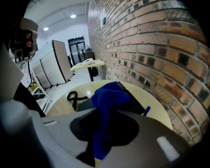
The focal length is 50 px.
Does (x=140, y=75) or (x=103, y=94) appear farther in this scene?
(x=140, y=75)

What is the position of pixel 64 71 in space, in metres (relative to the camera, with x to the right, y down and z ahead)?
(-1.845, -0.539, 1.807)

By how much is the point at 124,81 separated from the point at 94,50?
2158 mm

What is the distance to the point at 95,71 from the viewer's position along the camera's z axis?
6.904ft

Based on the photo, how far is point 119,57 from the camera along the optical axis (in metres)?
0.455

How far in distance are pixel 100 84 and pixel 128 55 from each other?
31.7cm

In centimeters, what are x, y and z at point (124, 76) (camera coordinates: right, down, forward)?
(19.0, -7.1, 47.2)

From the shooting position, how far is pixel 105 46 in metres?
0.726

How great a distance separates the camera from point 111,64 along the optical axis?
693mm

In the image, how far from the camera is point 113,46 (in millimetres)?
493

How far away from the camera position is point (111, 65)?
688mm

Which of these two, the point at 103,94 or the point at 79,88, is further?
the point at 79,88

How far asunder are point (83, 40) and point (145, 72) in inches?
219.88

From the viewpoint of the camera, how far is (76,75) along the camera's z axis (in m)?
2.613

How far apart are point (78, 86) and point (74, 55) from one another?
5.453 metres

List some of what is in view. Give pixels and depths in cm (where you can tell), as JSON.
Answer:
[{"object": "cord", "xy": [73, 96]}, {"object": "cloth", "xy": [108, 98], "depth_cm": 10.5}, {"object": "phone", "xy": [133, 104]}]

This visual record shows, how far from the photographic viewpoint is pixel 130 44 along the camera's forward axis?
0.924 ft

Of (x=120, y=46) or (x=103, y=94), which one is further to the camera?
(x=120, y=46)
